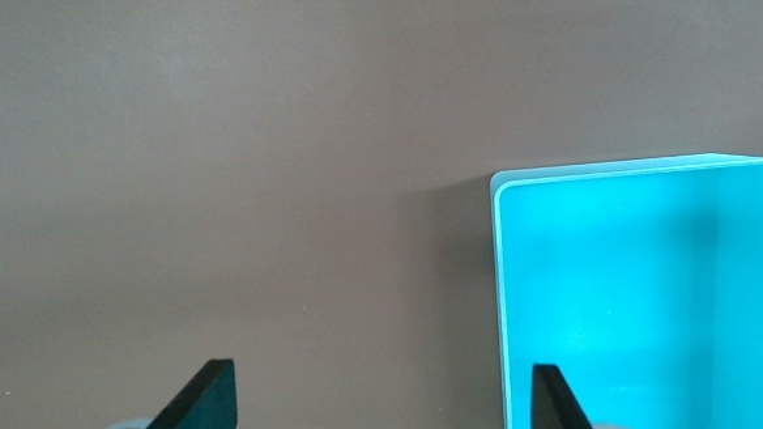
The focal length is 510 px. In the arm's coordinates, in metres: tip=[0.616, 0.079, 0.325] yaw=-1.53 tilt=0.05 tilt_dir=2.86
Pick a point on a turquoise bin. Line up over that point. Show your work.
Turquoise bin: pixel (648, 274)
Spot straight below the gripper: (412, 194)
Gap right in the image ≈ 0.236 m
Gap up in the image ≈ -0.084 m
Image right, in the arm's axes = (cos(yaw), sin(yaw)) = (cos(-1.53), sin(-1.53)) = (0.041, -0.999)
Image up, in the arm's axes = (-sin(yaw), cos(yaw)) = (0.999, 0.041)
Move = gap right × image right + gap up × image up = 0.236 × (0.041, -0.999) + (-0.084) × (0.999, 0.041) = (-0.074, -0.239) m
Target = tip + move = (0.616, 0.079) + (-0.074, -0.239) = (0.542, -0.160) m
Length of the move = √((-0.074)² + (-0.239)²) = 0.250 m
Lined up before moving (within 0.02 m)? 0.250 ≥ 0.02, so no
